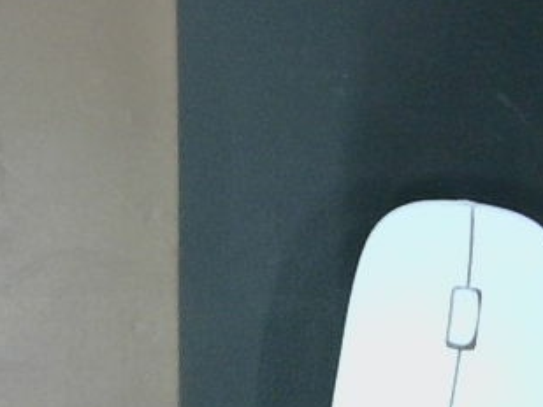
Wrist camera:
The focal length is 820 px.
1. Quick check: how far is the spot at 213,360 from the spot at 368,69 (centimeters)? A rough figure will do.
~9 cm
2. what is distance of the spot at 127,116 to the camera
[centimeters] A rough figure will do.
About 21 cm.
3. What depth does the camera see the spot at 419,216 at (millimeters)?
205 mm, roughly.
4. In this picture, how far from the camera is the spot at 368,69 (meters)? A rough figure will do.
I'd estimate 0.21 m.
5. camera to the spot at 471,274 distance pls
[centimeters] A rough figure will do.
The spot at 471,274 sits about 20 cm away.
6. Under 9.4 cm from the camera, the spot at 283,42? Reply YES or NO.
NO
